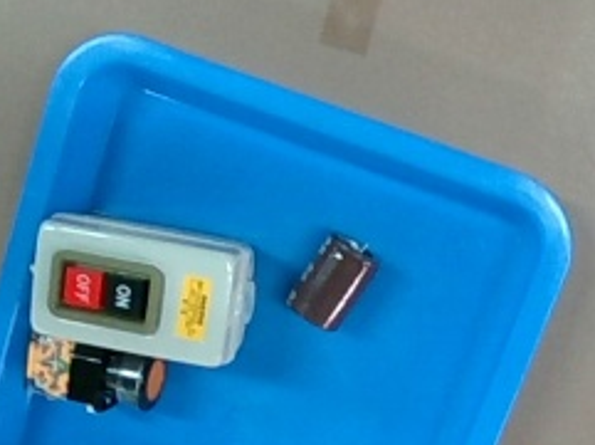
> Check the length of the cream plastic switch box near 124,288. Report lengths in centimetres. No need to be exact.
11 centimetres
